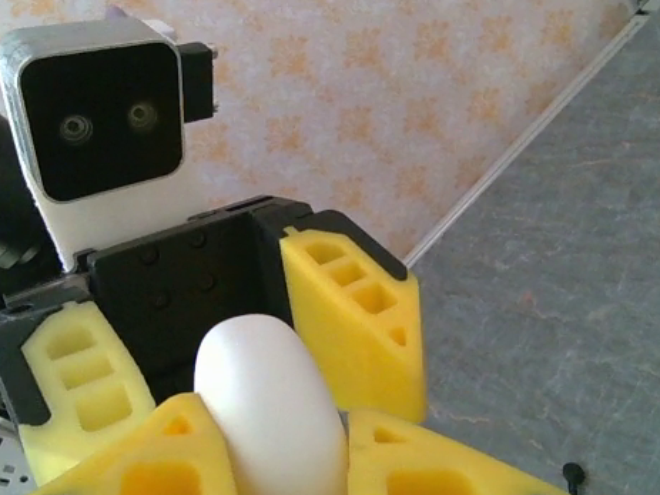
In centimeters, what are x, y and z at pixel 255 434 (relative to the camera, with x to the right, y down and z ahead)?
(-1.1, 2.6, 7.9)

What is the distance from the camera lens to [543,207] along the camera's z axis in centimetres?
63.5

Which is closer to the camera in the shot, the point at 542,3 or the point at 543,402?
the point at 543,402

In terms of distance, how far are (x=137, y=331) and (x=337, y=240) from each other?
67 mm

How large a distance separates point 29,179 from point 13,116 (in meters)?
0.019

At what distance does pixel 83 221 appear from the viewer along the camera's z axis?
16.3 cm

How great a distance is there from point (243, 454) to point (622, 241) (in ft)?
1.796

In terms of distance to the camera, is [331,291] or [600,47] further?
[600,47]

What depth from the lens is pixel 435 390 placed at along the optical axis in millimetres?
594

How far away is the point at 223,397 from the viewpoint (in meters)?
0.085

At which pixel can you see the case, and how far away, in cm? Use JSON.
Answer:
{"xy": [271, 438], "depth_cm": 7.9}

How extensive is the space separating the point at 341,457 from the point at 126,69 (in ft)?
0.359

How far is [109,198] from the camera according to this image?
16.4 cm

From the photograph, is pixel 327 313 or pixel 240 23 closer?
pixel 327 313

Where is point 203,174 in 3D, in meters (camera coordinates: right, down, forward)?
(-0.159, -0.091, 0.686)

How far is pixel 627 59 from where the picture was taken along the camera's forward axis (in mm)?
677

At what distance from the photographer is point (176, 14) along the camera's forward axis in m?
0.601

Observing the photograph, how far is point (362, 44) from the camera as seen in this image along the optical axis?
68.4 centimetres
